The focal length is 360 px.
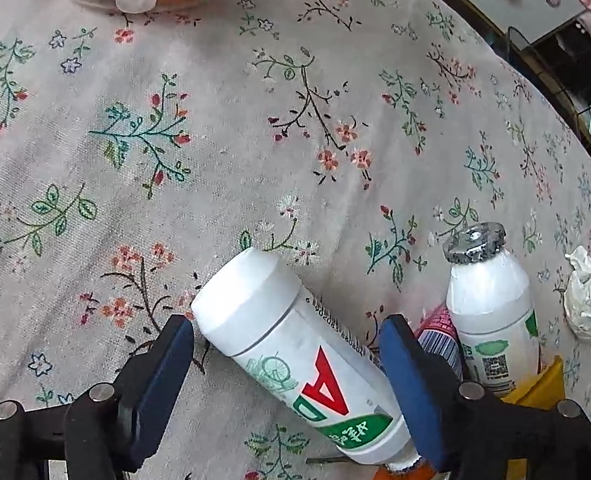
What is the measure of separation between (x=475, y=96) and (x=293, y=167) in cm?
17.7

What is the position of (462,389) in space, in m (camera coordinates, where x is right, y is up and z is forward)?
(0.041, -0.037, 0.075)

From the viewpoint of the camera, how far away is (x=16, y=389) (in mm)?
95

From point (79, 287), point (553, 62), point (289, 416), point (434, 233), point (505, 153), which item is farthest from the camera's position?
point (553, 62)

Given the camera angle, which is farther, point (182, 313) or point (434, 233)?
point (434, 233)

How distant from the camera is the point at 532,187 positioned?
247 millimetres

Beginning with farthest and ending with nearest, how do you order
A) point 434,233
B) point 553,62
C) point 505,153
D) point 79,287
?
point 553,62
point 505,153
point 434,233
point 79,287

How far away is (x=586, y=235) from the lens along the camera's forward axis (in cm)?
29.0

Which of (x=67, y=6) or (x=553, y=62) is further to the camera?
(x=553, y=62)

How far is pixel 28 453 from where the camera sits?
5.2 cm

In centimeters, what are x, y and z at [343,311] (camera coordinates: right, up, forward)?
(2.1, -3.2, 15.5)

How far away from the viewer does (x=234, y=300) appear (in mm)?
105

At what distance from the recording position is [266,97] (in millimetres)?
157

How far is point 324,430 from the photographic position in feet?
0.378

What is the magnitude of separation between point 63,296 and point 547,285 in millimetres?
321

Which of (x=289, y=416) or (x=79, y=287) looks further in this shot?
(x=289, y=416)

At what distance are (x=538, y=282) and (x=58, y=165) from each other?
0.317 metres

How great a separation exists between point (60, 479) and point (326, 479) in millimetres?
117

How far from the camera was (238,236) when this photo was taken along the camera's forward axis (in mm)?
142

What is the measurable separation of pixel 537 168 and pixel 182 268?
29.9cm

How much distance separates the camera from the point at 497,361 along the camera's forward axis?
0.394 ft

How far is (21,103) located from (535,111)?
1.326ft

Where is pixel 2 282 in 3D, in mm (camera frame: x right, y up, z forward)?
(-111, -17, 100)
